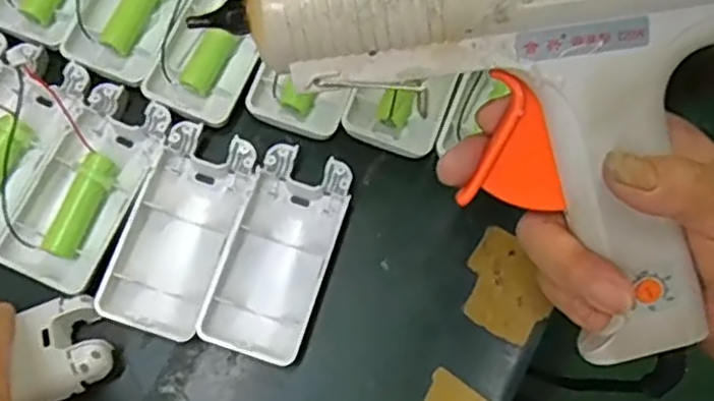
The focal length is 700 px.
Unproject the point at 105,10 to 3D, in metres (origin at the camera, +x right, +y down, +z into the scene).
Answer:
(-0.124, -0.093, 0.344)

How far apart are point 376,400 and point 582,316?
0.10 m

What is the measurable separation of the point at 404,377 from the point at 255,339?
0.07 m

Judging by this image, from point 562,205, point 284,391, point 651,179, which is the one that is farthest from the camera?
point 284,391

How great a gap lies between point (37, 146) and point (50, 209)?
0.03 m

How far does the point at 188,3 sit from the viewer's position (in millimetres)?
343

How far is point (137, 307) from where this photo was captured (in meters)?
0.31

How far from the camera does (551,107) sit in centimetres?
25.2

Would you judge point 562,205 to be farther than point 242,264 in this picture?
No

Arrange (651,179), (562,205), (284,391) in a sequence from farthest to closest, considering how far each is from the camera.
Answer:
(284,391) > (562,205) > (651,179)

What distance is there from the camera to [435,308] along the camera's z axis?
0.32 meters

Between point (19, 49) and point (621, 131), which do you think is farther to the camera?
point (19, 49)

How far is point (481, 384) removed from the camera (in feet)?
1.02

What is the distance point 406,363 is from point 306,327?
0.05m

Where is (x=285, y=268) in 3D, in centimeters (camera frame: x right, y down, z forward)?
(-3.3, 3.1, 31.9)

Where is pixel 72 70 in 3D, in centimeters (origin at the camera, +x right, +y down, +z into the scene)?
(-13.5, -6.1, 33.2)

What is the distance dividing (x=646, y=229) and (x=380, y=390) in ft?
0.43

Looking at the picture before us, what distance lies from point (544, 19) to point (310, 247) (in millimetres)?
145

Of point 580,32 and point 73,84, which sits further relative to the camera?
point 73,84

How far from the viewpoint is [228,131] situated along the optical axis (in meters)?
0.34

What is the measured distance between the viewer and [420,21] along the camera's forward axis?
0.24 metres

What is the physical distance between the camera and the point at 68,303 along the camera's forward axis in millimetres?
304

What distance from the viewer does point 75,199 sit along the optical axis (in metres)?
0.32
